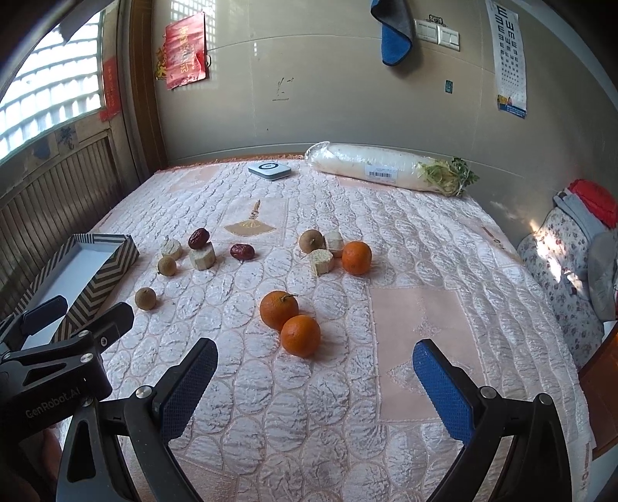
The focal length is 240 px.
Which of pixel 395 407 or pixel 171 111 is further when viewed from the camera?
pixel 171 111

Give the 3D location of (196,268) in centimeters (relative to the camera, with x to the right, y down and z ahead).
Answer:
(-13.2, -0.7, 25.5)

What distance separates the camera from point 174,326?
0.199 metres

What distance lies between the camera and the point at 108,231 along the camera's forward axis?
34.3 cm

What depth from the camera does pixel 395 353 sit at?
0.587ft

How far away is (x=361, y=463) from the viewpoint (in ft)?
0.385

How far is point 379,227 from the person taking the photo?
313 mm

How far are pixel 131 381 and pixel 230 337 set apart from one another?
0.355 feet

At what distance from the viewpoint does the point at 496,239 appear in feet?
0.945

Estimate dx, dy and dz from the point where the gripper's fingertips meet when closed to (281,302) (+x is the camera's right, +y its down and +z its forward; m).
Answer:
(-0.024, -0.014, 0.058)

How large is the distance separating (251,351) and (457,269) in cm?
24.4

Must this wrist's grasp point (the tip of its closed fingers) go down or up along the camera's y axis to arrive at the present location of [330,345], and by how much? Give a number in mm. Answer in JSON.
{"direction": "down", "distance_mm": 21}

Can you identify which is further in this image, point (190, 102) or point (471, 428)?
point (190, 102)

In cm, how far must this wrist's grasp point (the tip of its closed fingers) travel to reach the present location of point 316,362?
5.8

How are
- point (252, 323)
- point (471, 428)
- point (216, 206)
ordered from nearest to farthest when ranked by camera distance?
point (471, 428) → point (252, 323) → point (216, 206)

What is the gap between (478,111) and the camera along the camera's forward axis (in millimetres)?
545

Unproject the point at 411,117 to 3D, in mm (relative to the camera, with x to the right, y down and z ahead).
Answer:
(336, -525, 615)

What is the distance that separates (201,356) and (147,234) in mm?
327

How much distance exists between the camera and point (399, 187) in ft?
1.332

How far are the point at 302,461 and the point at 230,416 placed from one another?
0.061 metres

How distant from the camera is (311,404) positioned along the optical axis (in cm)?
15.2

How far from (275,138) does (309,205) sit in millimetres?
496

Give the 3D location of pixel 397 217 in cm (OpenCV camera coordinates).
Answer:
(13.0, -8.5, 33.1)

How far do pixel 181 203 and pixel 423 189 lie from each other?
1.504 feet

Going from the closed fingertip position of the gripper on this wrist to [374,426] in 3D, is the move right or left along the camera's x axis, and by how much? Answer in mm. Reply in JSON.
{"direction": "right", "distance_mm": 43}

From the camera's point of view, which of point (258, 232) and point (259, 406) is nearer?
point (259, 406)

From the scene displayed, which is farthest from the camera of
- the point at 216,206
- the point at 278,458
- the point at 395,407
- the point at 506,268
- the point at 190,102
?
the point at 190,102
